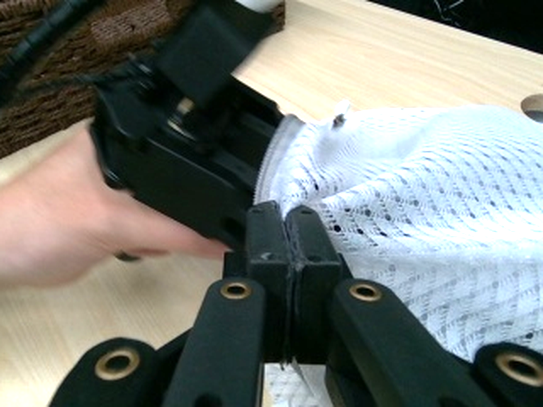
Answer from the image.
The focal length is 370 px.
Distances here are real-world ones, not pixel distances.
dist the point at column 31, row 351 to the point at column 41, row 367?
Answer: 0.013 m
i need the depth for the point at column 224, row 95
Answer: 0.150 m
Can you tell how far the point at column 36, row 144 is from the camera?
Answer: 0.339 m
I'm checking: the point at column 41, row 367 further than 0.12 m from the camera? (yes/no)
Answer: yes
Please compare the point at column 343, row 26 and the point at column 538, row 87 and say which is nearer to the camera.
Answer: the point at column 538, row 87
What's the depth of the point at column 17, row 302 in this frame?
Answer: 0.232 m
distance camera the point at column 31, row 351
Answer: 0.211 m
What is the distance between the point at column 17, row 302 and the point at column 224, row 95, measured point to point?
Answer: 0.204 m
